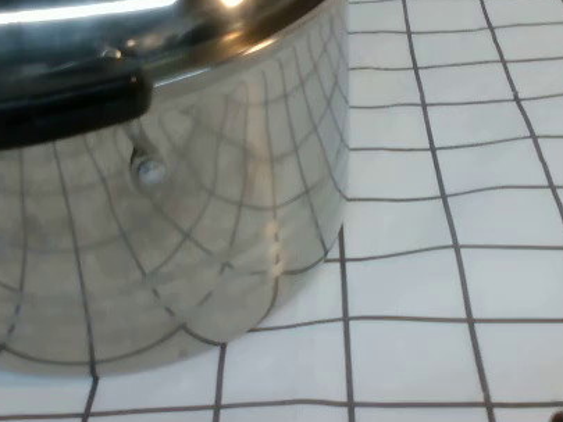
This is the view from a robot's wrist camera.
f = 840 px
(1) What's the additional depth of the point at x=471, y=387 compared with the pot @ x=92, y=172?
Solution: ~2.4 inches.
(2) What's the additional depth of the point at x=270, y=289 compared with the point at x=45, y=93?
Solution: ~5.6 inches.
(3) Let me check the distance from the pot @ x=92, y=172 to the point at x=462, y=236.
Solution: ~7.1 inches.
